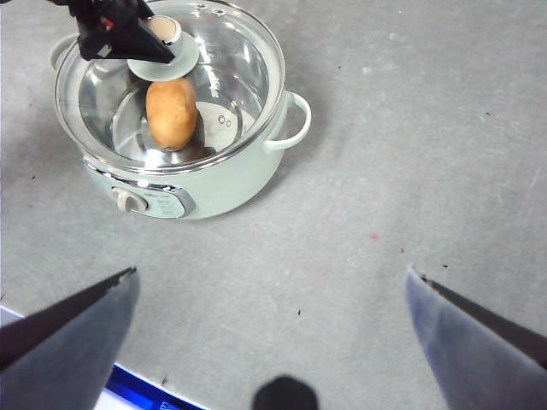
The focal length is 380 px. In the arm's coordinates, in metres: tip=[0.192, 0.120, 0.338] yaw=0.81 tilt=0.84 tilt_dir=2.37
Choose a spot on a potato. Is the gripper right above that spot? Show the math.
Potato: pixel (172, 114)
Where the gripper would land: (273, 361)
Error right in the image ≈ -0.118 m
Error up in the image ≈ 0.246 m
Image right, in the arm's axes = (cos(yaw), sin(yaw)) = (cos(0.81), sin(0.81)) = (0.689, 0.724)
Image up, in the arm's axes = (-sin(yaw), cos(yaw)) = (-0.724, 0.689)
Move = error right × image right + error up × image up = -0.118 × (0.689, 0.724) + 0.246 × (-0.724, 0.689) = (-0.259, 0.084) m
New position = tip + move = (0.192, 0.120) + (-0.259, 0.084) = (-0.067, 0.204) m
Length of the move = √((-0.259)² + 0.084²) = 0.272 m
Lined up (within 0.02 m)? 0.272 ≥ 0.02, so no
